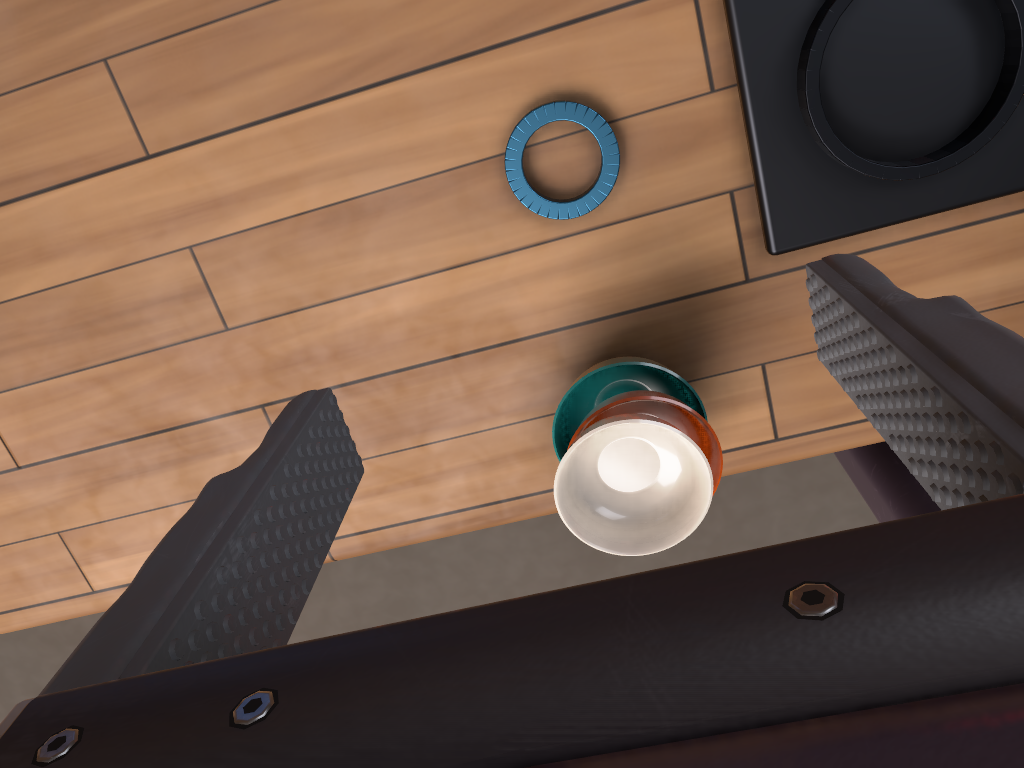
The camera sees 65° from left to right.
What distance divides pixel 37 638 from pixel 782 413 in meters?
1.718

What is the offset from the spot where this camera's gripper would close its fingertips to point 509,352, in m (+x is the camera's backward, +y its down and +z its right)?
(-0.360, -0.019, -0.015)

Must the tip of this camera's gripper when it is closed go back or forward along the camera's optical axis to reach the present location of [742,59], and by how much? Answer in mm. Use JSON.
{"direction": "forward", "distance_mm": 266}

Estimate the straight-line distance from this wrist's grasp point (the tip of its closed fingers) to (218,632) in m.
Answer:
0.095

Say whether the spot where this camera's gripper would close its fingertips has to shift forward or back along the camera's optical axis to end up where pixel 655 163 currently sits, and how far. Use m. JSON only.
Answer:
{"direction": "forward", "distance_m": 0.304}

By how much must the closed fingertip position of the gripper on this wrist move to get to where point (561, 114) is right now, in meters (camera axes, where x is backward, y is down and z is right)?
(-0.286, -0.157, 0.016)

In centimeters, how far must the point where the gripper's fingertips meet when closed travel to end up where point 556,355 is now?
35.9

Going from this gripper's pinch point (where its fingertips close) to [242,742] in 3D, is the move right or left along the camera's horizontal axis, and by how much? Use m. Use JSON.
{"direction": "left", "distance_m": 0.037}

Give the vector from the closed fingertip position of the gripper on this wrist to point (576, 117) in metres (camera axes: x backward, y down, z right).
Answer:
(-0.286, -0.156, 0.025)

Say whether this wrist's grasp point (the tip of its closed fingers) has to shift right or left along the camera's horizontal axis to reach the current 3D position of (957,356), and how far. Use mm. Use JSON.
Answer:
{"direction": "right", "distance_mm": 51}

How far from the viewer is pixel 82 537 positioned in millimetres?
627

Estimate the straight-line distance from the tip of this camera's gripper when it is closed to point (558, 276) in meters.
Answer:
0.344

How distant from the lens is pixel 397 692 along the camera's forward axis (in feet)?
0.228

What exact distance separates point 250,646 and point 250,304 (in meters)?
0.444

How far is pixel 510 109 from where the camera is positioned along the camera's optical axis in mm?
481

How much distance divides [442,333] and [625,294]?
0.126 m

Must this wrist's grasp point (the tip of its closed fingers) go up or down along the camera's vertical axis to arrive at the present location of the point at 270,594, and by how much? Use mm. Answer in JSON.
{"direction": "down", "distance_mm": 39}

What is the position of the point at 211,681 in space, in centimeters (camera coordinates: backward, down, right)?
(-7.9, 2.9, -3.0)

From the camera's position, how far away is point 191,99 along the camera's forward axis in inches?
19.26

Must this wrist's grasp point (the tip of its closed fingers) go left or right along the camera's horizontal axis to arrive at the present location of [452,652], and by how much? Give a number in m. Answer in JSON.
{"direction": "left", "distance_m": 0.019}
